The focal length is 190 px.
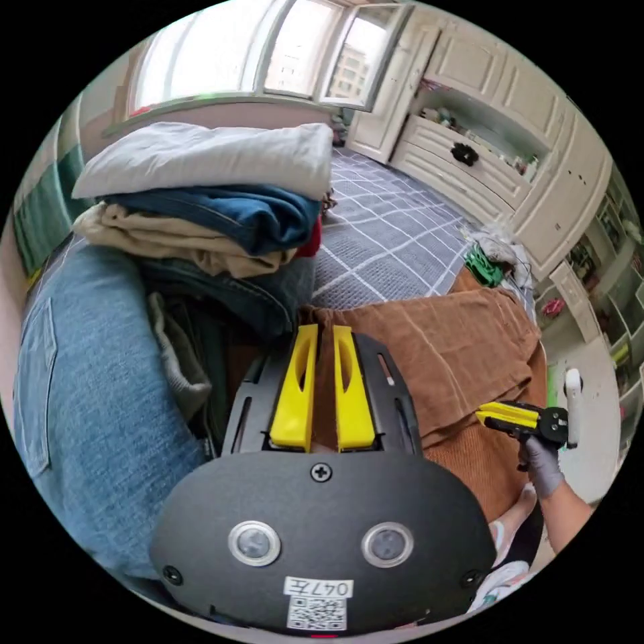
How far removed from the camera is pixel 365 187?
3.674 feet

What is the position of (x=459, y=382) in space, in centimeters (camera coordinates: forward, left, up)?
(43.8, -38.0, -15.2)

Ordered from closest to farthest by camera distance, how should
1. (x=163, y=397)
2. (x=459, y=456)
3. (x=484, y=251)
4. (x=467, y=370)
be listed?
(x=163, y=397) < (x=459, y=456) < (x=467, y=370) < (x=484, y=251)

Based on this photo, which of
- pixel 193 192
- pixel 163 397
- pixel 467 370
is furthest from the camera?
pixel 467 370

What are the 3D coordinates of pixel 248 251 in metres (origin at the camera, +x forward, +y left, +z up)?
(0.162, 0.072, 0.073)

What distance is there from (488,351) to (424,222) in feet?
3.062

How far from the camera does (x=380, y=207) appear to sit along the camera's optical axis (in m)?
0.970

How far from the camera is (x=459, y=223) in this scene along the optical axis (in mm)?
1306

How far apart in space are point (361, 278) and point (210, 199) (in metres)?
0.482

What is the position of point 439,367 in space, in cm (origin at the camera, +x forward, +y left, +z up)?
(44.6, -30.7, -10.5)

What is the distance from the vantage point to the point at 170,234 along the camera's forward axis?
17.7 centimetres

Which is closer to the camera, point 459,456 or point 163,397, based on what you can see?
point 163,397

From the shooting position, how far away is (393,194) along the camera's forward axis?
1192mm

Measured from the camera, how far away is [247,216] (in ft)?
0.461

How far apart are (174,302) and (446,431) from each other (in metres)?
0.634

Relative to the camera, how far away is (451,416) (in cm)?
37.5

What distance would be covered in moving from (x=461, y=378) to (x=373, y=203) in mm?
1051

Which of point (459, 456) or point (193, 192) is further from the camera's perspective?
point (459, 456)

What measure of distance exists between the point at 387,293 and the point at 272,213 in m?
0.482

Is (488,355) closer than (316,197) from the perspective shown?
No

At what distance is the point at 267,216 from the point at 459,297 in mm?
808

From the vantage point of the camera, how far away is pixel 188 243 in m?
0.183

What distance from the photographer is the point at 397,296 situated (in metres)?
0.570
